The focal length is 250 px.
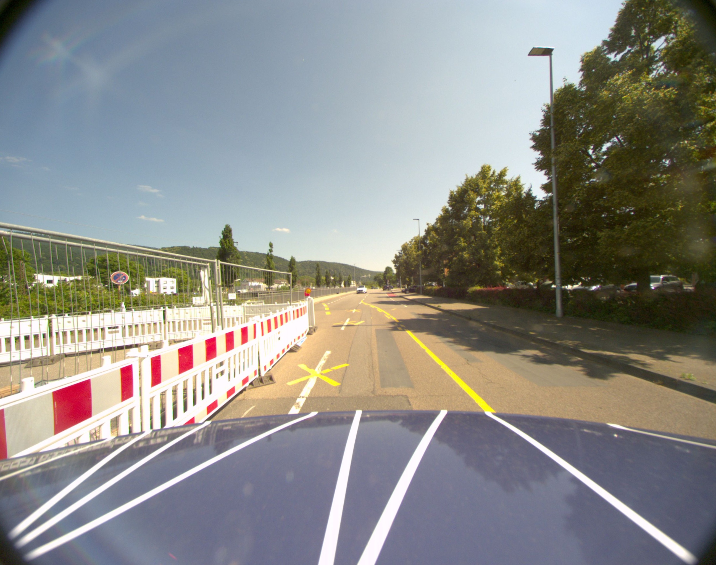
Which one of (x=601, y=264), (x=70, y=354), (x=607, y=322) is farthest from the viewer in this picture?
(x=601, y=264)

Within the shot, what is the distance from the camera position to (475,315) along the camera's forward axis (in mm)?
12280

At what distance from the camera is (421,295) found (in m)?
31.7

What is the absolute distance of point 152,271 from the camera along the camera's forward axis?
2820mm

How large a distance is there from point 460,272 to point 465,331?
452 inches

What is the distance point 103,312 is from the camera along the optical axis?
35.3 feet

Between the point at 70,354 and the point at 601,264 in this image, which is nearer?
the point at 70,354

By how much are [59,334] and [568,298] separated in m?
15.7

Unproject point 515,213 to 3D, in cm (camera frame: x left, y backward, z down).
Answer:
(-723, -1161, -332)

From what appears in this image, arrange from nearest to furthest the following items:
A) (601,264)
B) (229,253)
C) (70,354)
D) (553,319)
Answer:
(70,354) → (601,264) → (553,319) → (229,253)

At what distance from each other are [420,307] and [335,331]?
10565mm

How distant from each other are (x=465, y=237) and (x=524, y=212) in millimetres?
9779

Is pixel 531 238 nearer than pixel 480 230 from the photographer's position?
Yes

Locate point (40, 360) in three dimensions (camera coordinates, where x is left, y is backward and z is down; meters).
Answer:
(7.64, -6.02, 1.80)

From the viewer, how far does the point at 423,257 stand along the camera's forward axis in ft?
106

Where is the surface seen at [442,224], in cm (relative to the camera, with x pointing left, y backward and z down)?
(-744, -2244, -543)

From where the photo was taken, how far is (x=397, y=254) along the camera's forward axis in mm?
49971

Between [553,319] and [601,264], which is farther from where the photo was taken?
[553,319]

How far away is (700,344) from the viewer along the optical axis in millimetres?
5679

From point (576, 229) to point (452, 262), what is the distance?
13546 millimetres

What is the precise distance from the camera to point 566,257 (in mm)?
9409

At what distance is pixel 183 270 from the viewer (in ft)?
10.5

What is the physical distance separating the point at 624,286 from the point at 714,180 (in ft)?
24.4
